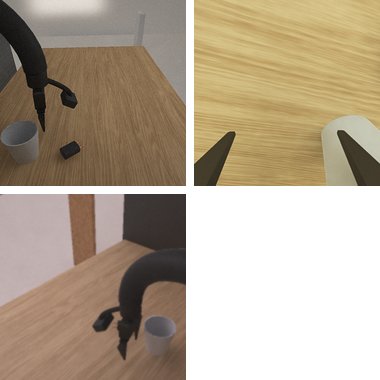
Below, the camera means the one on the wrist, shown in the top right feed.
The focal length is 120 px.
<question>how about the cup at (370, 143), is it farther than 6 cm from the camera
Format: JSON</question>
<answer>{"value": true}</answer>
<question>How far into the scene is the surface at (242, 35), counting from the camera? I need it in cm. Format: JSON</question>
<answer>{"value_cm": 8.8}</answer>
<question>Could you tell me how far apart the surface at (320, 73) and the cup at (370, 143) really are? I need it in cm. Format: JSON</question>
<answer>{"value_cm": 7.3}</answer>
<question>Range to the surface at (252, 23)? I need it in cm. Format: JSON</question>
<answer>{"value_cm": 8.4}</answer>
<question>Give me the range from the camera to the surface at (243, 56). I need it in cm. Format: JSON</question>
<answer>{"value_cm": 9.7}</answer>
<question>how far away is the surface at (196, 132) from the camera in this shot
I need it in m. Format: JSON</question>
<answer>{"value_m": 0.149}</answer>
